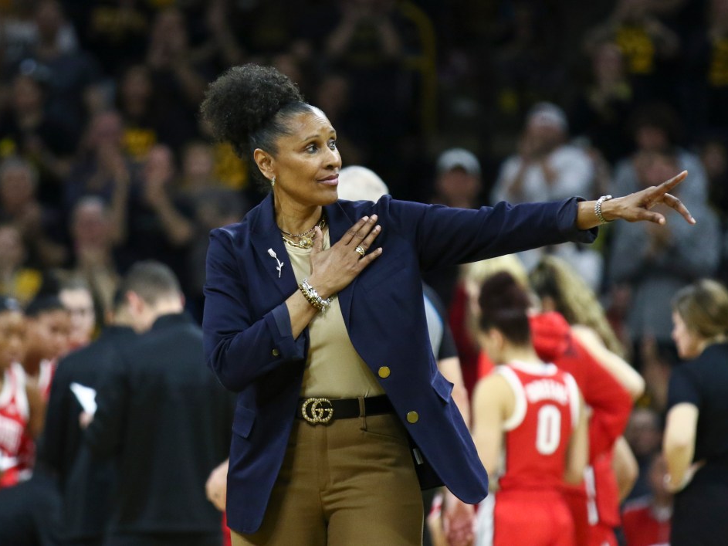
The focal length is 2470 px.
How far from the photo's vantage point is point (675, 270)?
18576mm

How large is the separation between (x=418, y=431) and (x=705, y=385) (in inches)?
164

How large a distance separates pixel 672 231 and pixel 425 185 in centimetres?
418

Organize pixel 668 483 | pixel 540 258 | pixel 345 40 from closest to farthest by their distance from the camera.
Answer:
pixel 668 483 < pixel 540 258 < pixel 345 40

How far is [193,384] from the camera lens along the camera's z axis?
11.2 m

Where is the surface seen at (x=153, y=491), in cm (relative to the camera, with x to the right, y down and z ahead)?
(-96, 100, 1125)

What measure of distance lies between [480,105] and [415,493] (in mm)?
17769

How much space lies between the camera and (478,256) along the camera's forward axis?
6.92 meters

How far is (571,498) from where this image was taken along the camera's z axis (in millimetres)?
10726

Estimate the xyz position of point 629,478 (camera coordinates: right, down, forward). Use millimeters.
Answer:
(1345, 1040, 12491)

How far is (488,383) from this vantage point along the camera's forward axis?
10.2m

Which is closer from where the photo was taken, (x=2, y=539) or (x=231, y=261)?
(x=231, y=261)

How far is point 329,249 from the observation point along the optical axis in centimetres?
702

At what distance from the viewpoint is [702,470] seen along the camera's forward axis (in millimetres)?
10897

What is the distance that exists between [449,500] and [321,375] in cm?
324

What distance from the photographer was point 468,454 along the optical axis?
6968 millimetres

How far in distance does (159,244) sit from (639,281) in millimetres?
4218

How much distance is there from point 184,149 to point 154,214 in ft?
4.87

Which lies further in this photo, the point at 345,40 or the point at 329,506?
the point at 345,40

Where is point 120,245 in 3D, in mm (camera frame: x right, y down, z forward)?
(-2015, -223, 20377)

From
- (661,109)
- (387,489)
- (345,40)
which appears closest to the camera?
(387,489)

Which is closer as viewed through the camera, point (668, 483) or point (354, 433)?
point (354, 433)

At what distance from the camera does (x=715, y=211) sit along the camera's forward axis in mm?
20497
